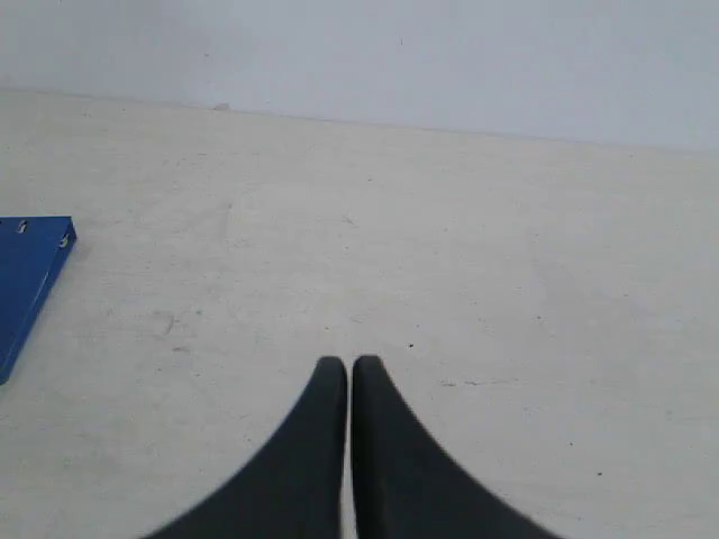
the point at x=142, y=97 or the spot at x=27, y=281 nearer to camera

The spot at x=27, y=281.

The point at x=82, y=519 or the point at x=367, y=224, farther from camera?

The point at x=367, y=224, it's more distant.

how far is it the point at x=589, y=66 to the spot at x=27, y=281

Around 57.2 centimeters.

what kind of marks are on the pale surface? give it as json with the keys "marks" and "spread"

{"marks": "small dark specks and scuffs", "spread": "scattered"}

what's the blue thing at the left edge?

it's a flat, straight-edged blue object with small metal-looking bits near its far edge, but it's cut off so i can't tell exactly what it is.

What's the additional depth of the point at x=589, y=66 compared with the point at x=316, y=350?

Depth difference is 24.3 centimeters.

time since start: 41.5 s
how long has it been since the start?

it's been 41.5 seconds since the start.

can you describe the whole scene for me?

a pair of dark gripper fingers reaches in from the bottom over a pale, worn surface that's mostly empty. a blue object is partly in view on the left, and there's a plain light background behind the surface.

